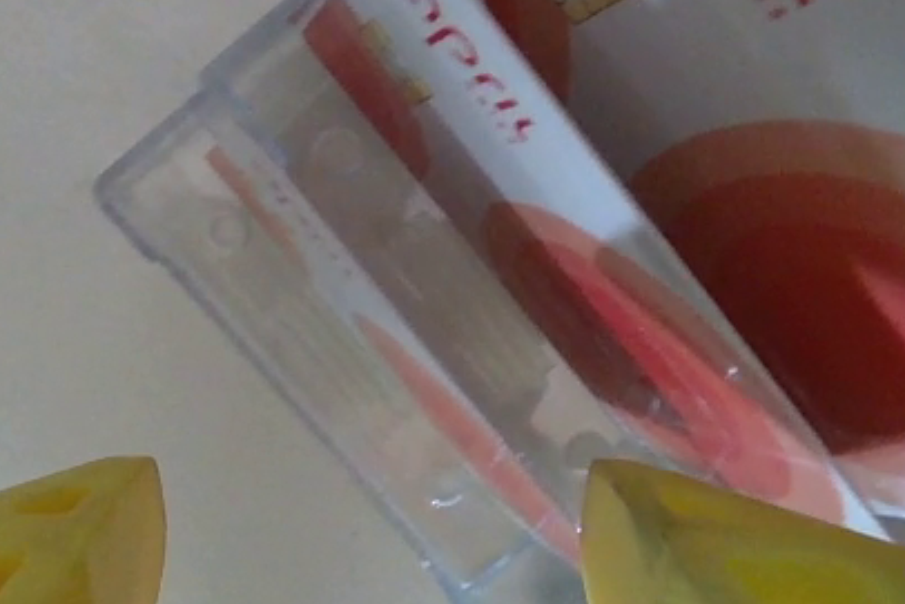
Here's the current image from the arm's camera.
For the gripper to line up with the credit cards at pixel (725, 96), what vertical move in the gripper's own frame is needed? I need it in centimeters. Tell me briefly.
Nudge it 4.2 cm up.
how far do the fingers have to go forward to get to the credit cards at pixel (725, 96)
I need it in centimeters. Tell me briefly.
About 1.0 cm, forward only.
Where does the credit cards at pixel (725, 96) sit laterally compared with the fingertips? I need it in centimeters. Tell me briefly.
3.3 cm to the right.
